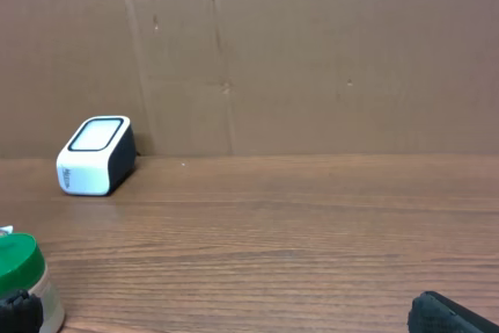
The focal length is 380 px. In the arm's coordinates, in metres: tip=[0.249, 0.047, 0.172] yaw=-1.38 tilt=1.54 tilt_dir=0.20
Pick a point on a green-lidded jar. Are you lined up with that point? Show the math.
Green-lidded jar: pixel (0, 267)
Going straight down, the gripper lands: below the picture
Error right in the picture ≈ -0.197 m
Error up in the picture ≈ 0.158 m
Picture right, in the arm's axes = (cos(yaw), sin(yaw)) = (cos(-1.38), sin(-1.38)) = (0.190, -0.982)
Picture up, in the arm's axes = (-sin(yaw), cos(yaw)) = (0.982, 0.190)
Move = error right × picture right + error up × picture up = -0.197 × (0.190, -0.982) + 0.158 × (0.982, 0.190) = (0.118, 0.223) m
New position = tip + move = (0.249, 0.047) + (0.118, 0.223) = (0.367, 0.270) m
Length of the move = √(0.118² + 0.223²) = 0.252 m
Lined up (within 0.02 m)? 0.252 ≥ 0.02, so no
